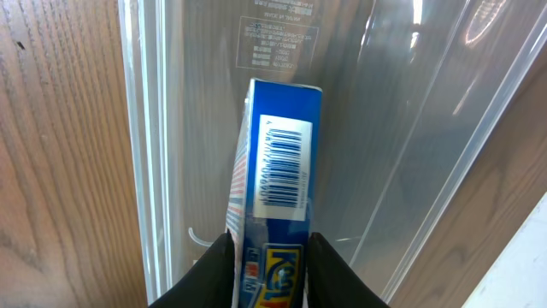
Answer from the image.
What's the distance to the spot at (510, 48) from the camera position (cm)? It's 21.3 centimetres away.
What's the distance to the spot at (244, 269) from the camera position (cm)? It's 8.1 centimetres away.
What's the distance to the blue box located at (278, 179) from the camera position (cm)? It's 8.4 centimetres away.
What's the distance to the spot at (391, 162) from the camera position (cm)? It's 24.8 centimetres away.
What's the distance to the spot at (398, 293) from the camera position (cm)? It's 38.4 centimetres away.
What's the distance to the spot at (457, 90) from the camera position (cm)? It's 22.3 centimetres away.
